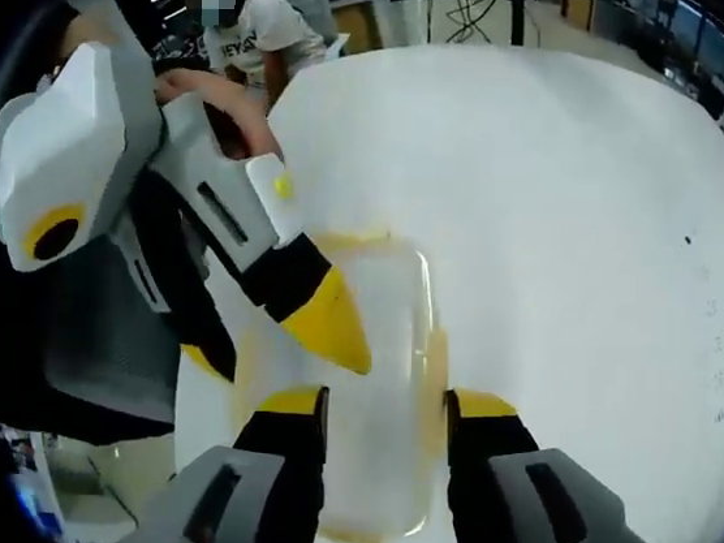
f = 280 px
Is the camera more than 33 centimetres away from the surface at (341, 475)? No
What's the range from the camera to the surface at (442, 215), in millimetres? 234 millimetres
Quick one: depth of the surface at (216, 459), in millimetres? 54 millimetres
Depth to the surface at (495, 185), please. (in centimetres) 23.3 centimetres
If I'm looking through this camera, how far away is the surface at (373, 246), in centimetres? 23.9 centimetres
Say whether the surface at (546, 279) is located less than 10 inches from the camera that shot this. Yes
